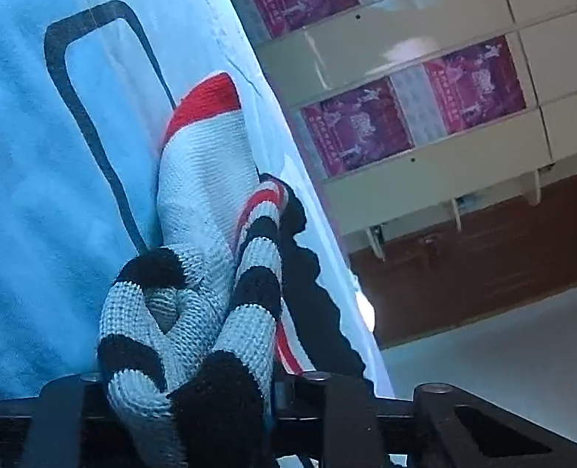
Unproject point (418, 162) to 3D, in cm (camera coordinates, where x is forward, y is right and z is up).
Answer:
(284.6, 69.0, 37.1)

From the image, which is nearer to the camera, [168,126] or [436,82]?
[168,126]

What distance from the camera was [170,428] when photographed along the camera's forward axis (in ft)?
0.311

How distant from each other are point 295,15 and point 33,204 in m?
2.612

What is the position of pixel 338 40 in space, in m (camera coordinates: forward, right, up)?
(2.572, 0.263, 0.933)

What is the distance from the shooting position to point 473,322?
3920 mm

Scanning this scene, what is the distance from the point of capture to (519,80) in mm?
2589

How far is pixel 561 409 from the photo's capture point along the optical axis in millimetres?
2995

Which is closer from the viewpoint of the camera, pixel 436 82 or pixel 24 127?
pixel 24 127

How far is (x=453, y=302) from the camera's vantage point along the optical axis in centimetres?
384.3

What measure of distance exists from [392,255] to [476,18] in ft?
5.590

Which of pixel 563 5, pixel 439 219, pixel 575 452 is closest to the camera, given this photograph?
pixel 575 452

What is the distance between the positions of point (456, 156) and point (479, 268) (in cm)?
116.8

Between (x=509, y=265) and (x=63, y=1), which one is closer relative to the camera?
(x=63, y=1)

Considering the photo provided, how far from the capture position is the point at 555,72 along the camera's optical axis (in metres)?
2.542

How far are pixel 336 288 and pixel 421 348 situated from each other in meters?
3.739

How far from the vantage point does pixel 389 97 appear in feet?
8.838

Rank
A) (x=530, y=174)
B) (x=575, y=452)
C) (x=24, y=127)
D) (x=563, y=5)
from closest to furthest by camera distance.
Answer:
(x=575, y=452)
(x=24, y=127)
(x=563, y=5)
(x=530, y=174)

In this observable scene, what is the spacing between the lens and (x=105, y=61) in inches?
7.45

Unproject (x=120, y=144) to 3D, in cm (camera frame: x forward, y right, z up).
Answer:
(18.4, -5.8, 3.1)

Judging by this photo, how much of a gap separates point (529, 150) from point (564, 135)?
8.97 inches

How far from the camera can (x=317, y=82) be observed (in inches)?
105.23

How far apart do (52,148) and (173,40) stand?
0.154 meters
